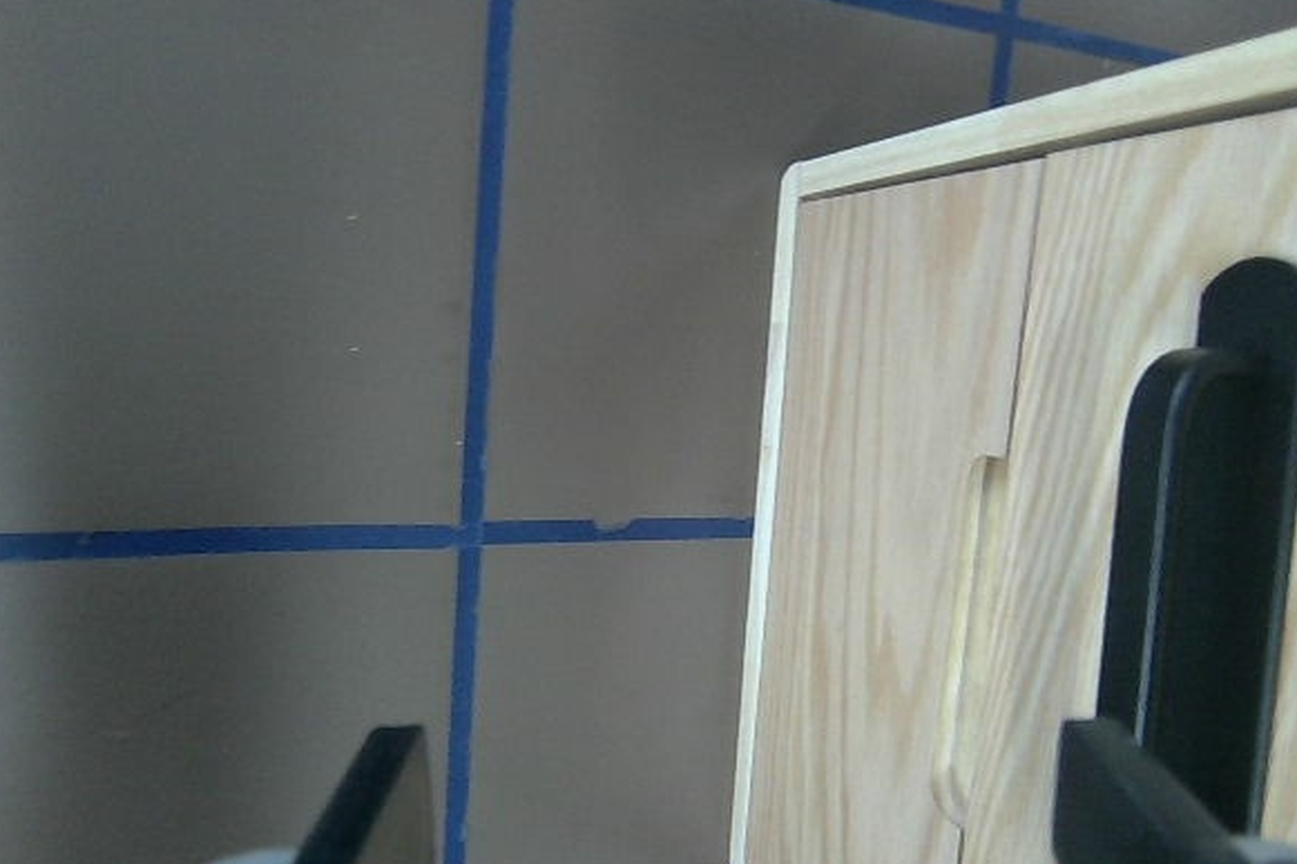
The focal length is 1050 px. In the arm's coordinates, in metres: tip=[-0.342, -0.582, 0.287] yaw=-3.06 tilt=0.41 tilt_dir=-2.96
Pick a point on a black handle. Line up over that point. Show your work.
Black handle: at (1182, 550)
Where the gripper would land: (428, 491)
Offset right in the picture: about 0.127 m
Offset up in the picture: about 0.013 m, ignoring height (the point only appears below the landing spot because of the viewpoint)
Picture right, in the arm's axes = (cos(yaw), sin(yaw)) = (cos(-3.06), sin(-3.06)) = (-0.997, -0.082)
Picture up, in the arm's axes = (-sin(yaw), cos(yaw)) = (0.082, -0.997)
Move = offset right * picture right + offset up * picture up = 0.127 * (-0.997, -0.082) + 0.013 * (0.082, -0.997) = (-0.126, -0.023) m
Target = tip + move = (-0.342, -0.582) + (-0.126, -0.023) = (-0.468, -0.605) m
Distance to move = sqrt((-0.126)^2 + (-0.023)^2) = 0.128 m
Lined up before moving (within 0.02 m)? 0.128 >= 0.02, so no
